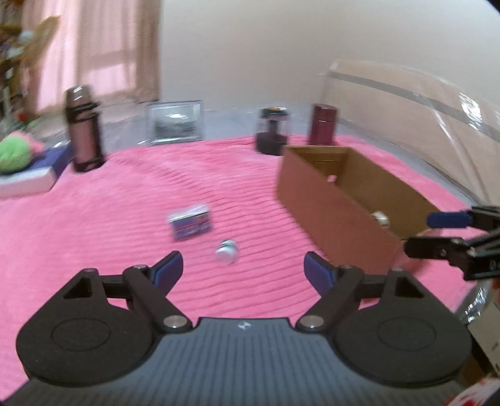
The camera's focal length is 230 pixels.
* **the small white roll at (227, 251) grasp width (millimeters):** 37
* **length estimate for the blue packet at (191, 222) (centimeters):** 7.8
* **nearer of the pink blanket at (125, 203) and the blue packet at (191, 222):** blue packet
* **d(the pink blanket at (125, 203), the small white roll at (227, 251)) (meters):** 0.301
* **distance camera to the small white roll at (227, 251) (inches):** 15.1
